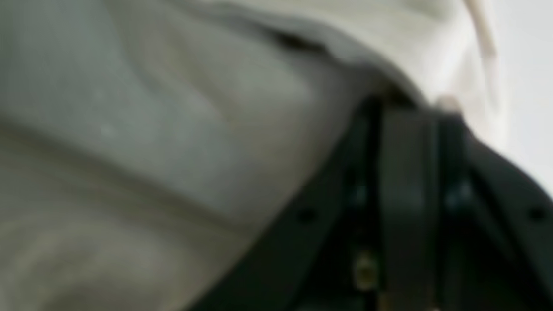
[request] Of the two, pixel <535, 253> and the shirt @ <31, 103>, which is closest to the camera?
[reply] Pixel <535, 253>
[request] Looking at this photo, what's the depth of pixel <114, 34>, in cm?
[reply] 13.6 cm
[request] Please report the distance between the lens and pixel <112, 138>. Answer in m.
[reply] 0.136 m
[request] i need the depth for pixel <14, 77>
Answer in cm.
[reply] 14.2 cm
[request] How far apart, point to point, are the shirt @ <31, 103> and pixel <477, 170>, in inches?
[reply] 4.0 in
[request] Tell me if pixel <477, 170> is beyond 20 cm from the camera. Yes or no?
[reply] No
